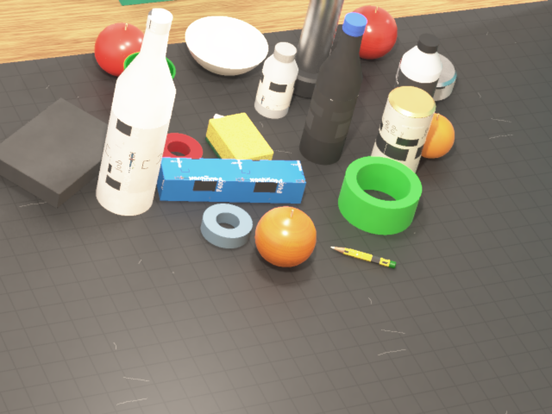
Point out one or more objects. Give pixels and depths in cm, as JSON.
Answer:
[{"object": "sponge", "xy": [236, 139], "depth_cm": 294.1}, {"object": "pencil", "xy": [366, 257], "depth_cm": 285.9}]

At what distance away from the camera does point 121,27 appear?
118.98 inches

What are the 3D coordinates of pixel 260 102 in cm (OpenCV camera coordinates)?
(-2.2, -14.7, 304.3)

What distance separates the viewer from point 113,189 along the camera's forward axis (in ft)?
9.24

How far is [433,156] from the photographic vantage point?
303.1cm

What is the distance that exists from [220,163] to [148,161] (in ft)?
0.46

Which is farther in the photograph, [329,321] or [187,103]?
[187,103]

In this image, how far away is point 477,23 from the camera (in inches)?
130.70

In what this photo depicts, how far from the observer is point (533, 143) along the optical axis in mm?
3124

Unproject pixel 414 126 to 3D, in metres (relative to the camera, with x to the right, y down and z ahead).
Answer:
(0.187, -0.109, 2.932)

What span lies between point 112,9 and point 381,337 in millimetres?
1602

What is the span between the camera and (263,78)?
302.1cm

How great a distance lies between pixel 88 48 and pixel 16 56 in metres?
0.14

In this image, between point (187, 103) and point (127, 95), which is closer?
point (127, 95)

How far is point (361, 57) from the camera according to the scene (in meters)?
3.18

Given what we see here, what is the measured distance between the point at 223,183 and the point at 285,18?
145.5cm

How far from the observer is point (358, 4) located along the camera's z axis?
171.99 inches

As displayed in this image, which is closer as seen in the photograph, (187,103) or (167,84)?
(167,84)
